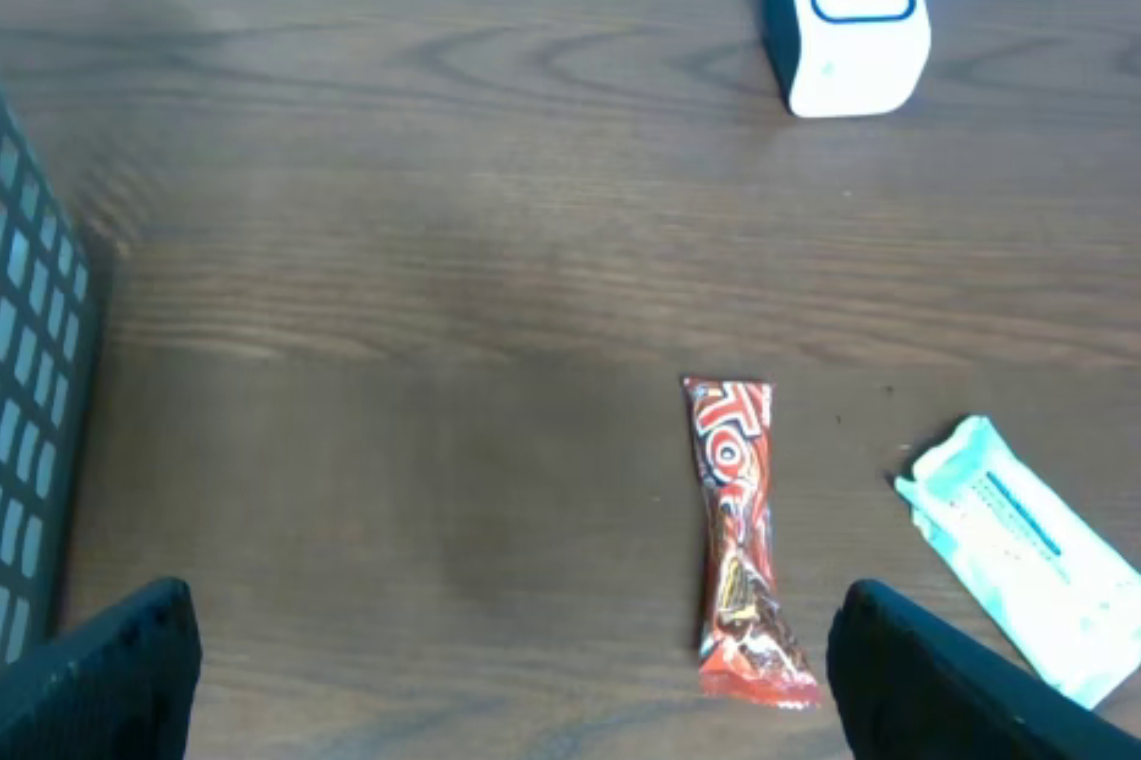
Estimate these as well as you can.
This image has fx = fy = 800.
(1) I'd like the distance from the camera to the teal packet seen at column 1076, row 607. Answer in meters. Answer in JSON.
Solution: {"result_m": 0.372}
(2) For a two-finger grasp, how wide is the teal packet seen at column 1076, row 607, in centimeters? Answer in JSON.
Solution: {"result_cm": 6.3}
